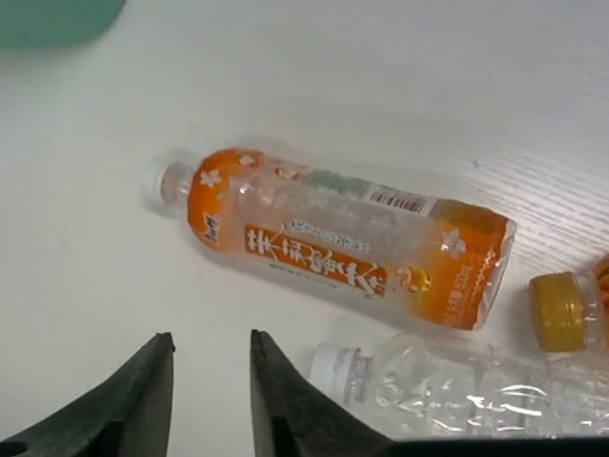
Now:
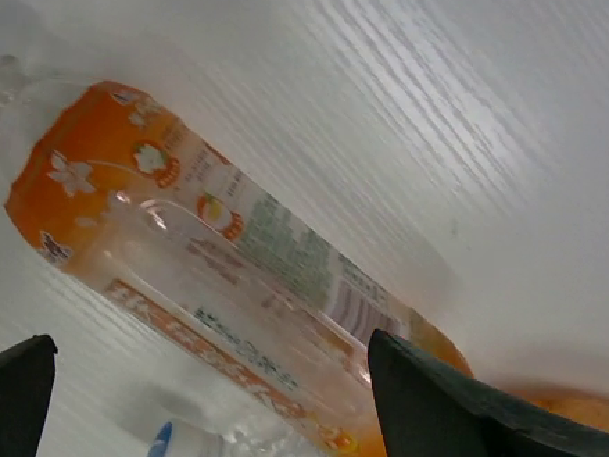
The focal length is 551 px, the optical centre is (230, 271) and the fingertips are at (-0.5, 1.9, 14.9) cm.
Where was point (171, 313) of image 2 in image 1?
[279, 232]
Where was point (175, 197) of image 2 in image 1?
[262, 171]
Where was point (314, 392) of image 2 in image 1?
[379, 247]
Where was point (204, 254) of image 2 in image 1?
[286, 193]
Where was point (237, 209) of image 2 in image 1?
[300, 170]
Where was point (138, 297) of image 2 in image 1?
[260, 233]
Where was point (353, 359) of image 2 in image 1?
[394, 217]
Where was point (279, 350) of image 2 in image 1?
[345, 228]
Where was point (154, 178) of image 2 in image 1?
[250, 166]
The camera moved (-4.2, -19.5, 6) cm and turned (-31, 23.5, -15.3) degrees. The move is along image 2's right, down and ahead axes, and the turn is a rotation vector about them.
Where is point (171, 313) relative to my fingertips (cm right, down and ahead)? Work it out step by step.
In image 1: (279, 232)
Lens distortion: small
Without the rotation = (279, 232) rotated by (31, -23.5, 15.3) degrees = (89, -144)
Shift in y = -144 − 313 = -457 px
Pixels from centre = -144 − 271 = -415 px
Depth = (focal length × move down − pixels from centre × move ahead) ÷ shift = (551 × (-19.5) − (-415) × 6) ÷ (-457) = (-10744.5 − (-2490)) ÷ (-457) = -8254.5 ÷ (-457) = 18.1 cm
Right of the camera = (x − centre x) × depth ÷ focal length = (171 − 230) × 18.1 ÷ 551 = -1.9 cm
Down from the camera = (y − centre y) × depth ÷ focal length = (313 − 271) × 18.1 ÷ 551 = 1.4 cm
Offset = (right, down, depth) − fingertips = (-1.9, 1.4, 18.1) − (-0.5, 1.9, 14.9) = (-1.4, -0.5, 3.2) cm
Is that point where the fingertips would close? no
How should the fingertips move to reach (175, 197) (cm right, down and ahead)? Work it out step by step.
In image 1: (262, 171)
Lens distortion: small
Without the rotation = (262, 171) rotated by (31, -23.5, 15.3) degrees = (85, -252)
Shift in y = -252 − 197 = -449 px
Pixels from centre = -252 − 271 = -523 px
Depth = (focal length × move down − pixels from centre × move ahead) ÷ shift = (551 × (-19.5) − (-523) × 6) ÷ (-449) = (-10744.5 − (-3138)) ÷ (-449) = -7606.5 ÷ (-449) = 16.9 cm
Right of the camera = (x − centre x) × depth ÷ focal length = (175 − 230) × 16.9 ÷ 551 = -1.7 cm
Down from the camera = (y − centre y) × depth ÷ focal length = (197 − 271) × 16.9 ÷ 551 = -2.3 cm
Offset = (right, down, depth) − fingertips = (-1.7, -2.3, 16.9) − (-0.5, 1.9, 14.9) = (-1.2, -4.2, 2.0) cm
Is that point where the fingertips would close? no
